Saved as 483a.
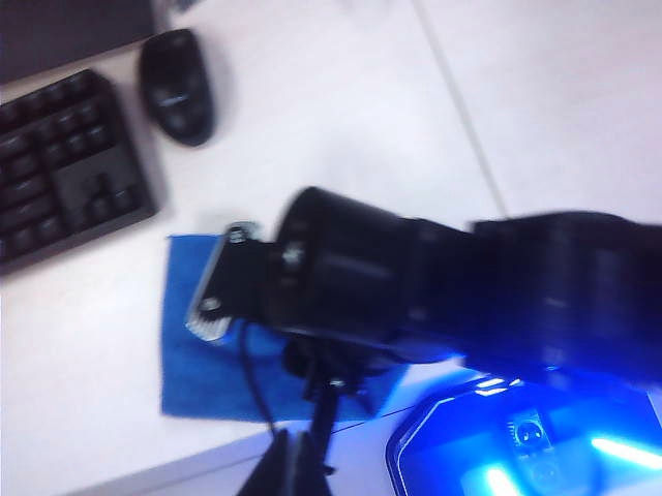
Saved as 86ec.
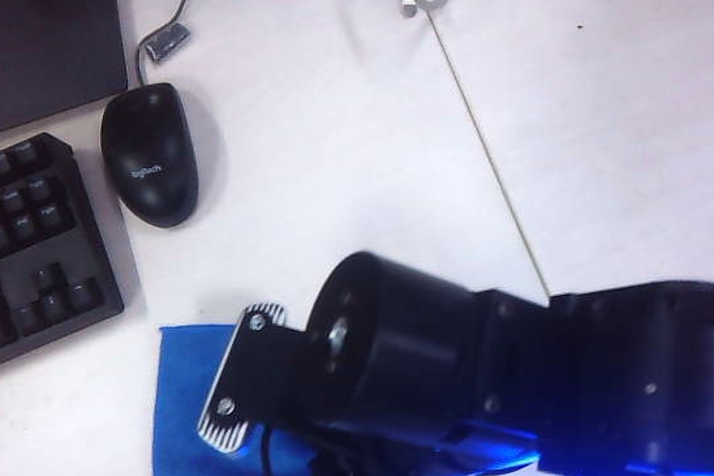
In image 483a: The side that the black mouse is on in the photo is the left.
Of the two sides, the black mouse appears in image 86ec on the left.
